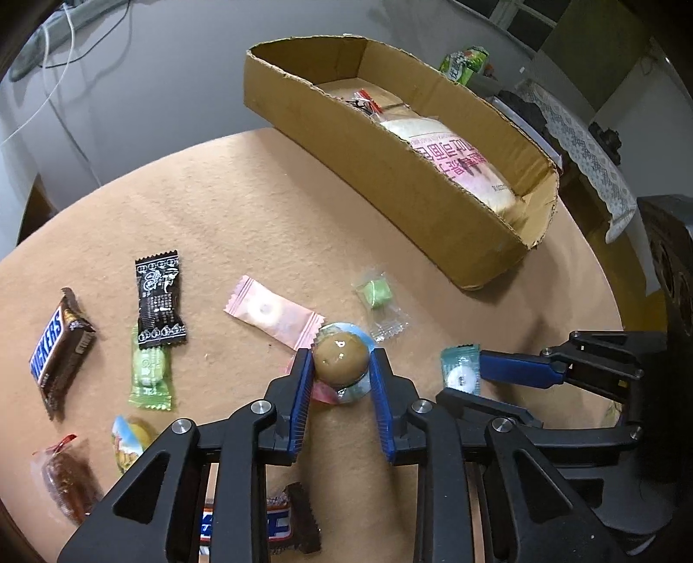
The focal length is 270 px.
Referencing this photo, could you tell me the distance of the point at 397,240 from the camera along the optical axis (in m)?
0.17

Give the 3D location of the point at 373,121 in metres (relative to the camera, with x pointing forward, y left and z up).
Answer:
(0.116, -0.016, 0.085)

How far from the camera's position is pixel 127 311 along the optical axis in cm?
11.3

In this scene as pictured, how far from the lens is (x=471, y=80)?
1.704ft

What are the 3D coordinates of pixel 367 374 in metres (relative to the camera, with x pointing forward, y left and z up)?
(0.125, -0.012, -0.042)

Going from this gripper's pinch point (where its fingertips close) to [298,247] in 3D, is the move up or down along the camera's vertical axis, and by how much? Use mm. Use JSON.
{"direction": "up", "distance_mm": 58}

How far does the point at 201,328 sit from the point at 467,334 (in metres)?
0.15

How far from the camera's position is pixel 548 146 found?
57.7cm

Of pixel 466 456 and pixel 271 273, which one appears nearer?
pixel 466 456

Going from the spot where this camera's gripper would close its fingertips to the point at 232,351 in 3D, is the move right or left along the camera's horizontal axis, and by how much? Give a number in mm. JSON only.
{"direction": "left", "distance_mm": 54}

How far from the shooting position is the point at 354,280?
15.2cm

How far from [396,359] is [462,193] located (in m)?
0.09

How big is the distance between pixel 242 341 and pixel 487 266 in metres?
0.14

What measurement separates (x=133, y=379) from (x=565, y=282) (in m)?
0.36

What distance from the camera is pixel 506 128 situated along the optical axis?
18.8 centimetres

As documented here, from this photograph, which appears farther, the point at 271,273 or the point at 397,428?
the point at 271,273

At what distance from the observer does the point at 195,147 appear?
0.17 metres

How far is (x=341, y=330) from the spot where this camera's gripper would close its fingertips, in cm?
1.4

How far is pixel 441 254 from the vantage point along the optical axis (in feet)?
0.52

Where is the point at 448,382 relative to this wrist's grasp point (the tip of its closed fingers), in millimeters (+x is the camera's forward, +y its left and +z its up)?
(6, -61, -19)

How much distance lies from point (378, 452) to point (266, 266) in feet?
0.38

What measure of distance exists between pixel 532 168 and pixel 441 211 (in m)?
0.16

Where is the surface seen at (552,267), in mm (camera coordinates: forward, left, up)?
(207, -212, 21)

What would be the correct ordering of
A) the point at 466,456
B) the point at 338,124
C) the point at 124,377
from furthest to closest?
the point at 338,124 → the point at 124,377 → the point at 466,456

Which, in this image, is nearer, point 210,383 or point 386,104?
point 210,383

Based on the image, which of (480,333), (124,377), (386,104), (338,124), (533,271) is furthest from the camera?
(386,104)

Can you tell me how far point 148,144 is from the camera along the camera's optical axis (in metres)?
0.42
